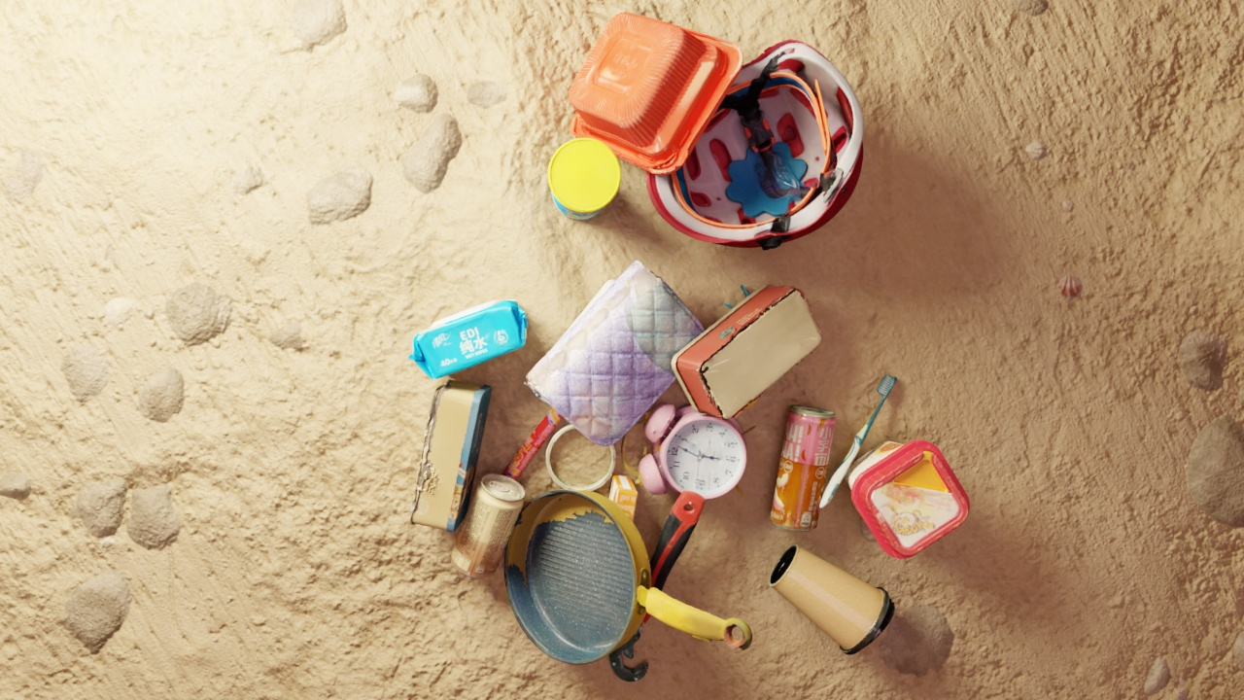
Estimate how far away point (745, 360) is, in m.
0.99
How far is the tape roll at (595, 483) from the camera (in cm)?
109.3
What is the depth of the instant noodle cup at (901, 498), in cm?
106.5
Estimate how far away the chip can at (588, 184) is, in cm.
96.2
